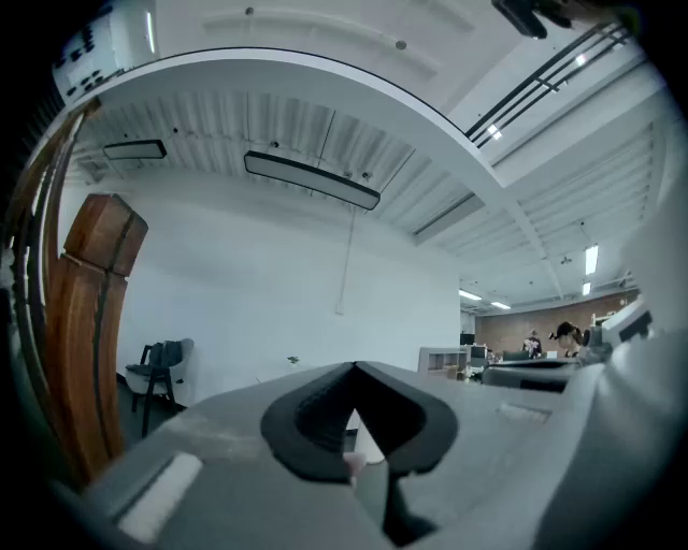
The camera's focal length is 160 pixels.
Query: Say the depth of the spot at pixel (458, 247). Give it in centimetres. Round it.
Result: 225 cm
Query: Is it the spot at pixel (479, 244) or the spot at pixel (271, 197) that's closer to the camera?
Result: the spot at pixel (271, 197)
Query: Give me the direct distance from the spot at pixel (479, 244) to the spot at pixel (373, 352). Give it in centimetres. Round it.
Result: 222 cm
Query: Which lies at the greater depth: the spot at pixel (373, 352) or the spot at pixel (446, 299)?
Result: the spot at pixel (446, 299)
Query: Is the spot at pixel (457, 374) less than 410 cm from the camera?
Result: yes
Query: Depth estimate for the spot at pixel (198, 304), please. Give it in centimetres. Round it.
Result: 111 cm
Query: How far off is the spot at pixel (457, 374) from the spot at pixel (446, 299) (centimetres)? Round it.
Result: 110 cm
